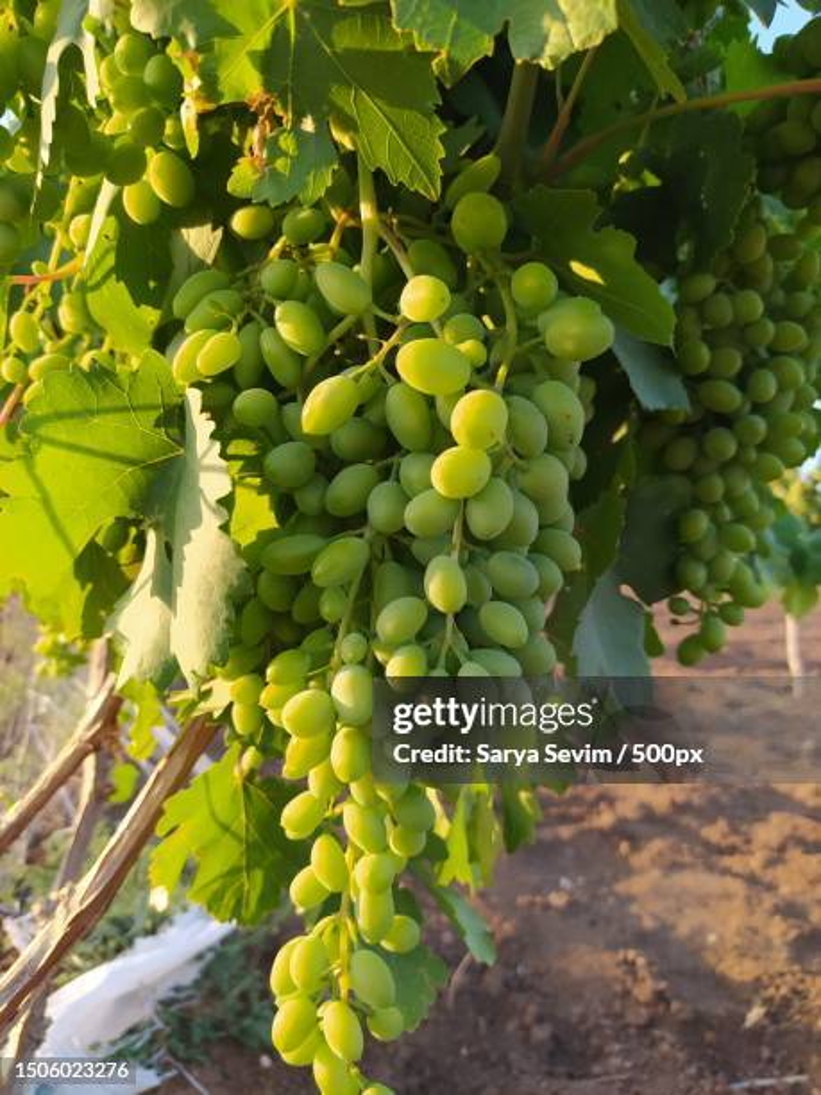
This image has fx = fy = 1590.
Input: Estimate the camera's range to the grape leaf @ <183, 566>. No need to be exact.
Output: 47 centimeters.
Input: How far into the scene is the point at <249, 702>, counting from the camera? No need to be exact.
Output: 52 centimeters.
Input: I'd like the distance from the camera to the green grape @ <433, 367>. No need to be exact.
Output: 45 centimeters.
Input: Compute the depth of the grape cluster @ <383, 537> in camera coordinates. No need to be exact.
Output: 47 centimeters.
Input: How far is the green grape @ <433, 367> from the grape leaf @ <183, 566>? No need to be exact.
Output: 10 centimeters.
